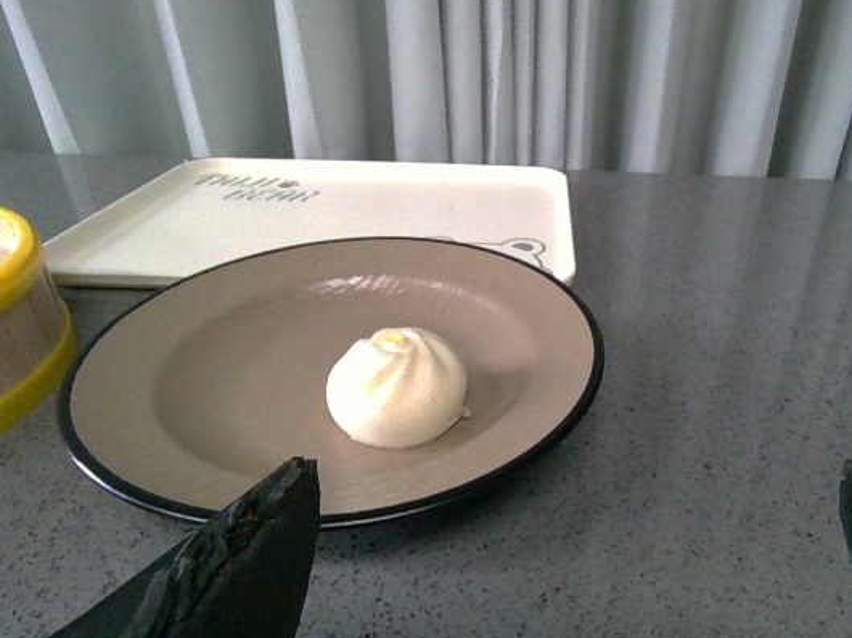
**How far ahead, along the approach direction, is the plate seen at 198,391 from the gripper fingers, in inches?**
~6 inches

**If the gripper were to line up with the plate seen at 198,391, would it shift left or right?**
left

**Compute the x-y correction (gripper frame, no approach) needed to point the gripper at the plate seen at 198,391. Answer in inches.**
left by 6 inches, down by 4 inches

